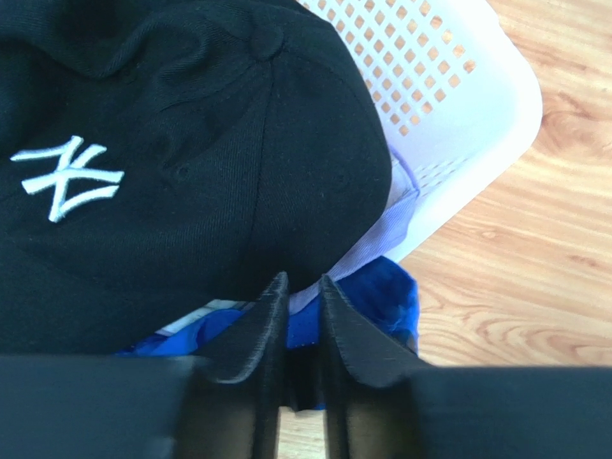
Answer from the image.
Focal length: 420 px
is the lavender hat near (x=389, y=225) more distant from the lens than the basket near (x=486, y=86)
No.
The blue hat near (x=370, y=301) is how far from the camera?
15.7 cm.
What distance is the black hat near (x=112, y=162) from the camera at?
16.5 cm.
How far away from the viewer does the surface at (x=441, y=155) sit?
25.0 cm.
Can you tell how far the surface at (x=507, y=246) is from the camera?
31.2 cm.
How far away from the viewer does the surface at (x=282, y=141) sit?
16.2 cm.
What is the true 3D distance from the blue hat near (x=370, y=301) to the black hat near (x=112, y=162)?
11.6 cm.
